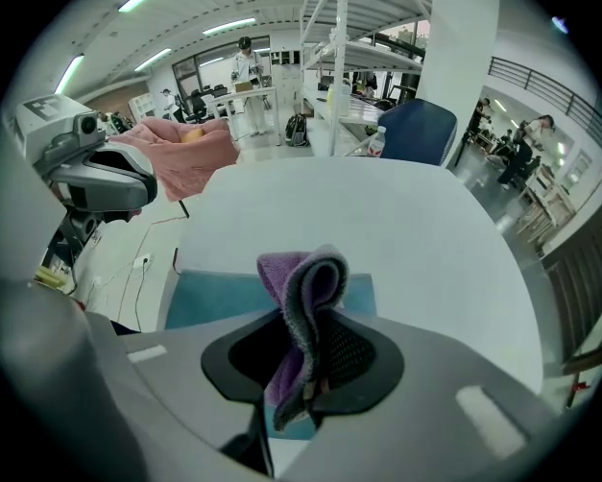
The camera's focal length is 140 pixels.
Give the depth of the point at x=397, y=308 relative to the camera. 12.7 centimetres
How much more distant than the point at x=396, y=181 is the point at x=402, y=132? 26.0 centimetres
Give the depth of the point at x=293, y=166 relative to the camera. 25.5 centimetres
